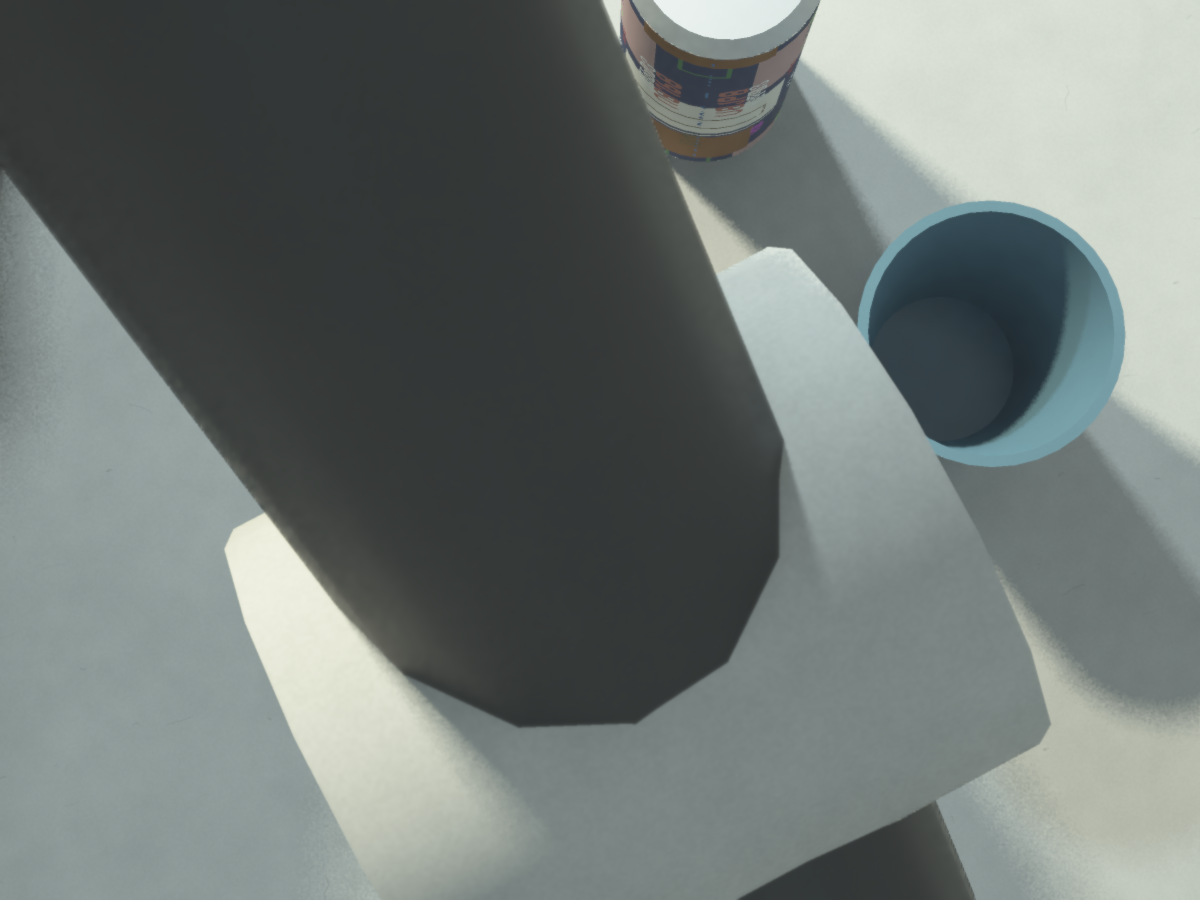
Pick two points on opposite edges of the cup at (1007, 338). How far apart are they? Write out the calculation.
True size ≈ 7.2 cm
Opposite edges: (930, 214), (1070, 440)
Size in the image = √((1070 - 930)² + (440 - 214)²) = 266 px
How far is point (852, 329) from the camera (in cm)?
26.4
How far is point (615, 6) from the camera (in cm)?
68.6
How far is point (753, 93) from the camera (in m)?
0.597
